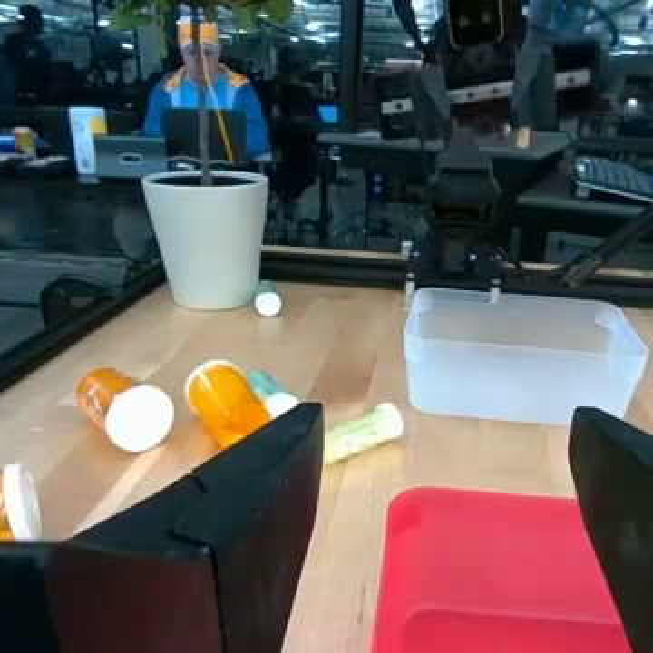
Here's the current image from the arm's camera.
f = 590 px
[request] Would it be wrong to say the orange bottle seen at (224, 401) is in the left half of the picture?
[reply] No.
[request] As the camera sees it, are both 'the gripper isn't right of the white cap seen at (140, 416)' and 'the white cap seen at (140, 416) isn't left of the gripper' true?
[reply] No.
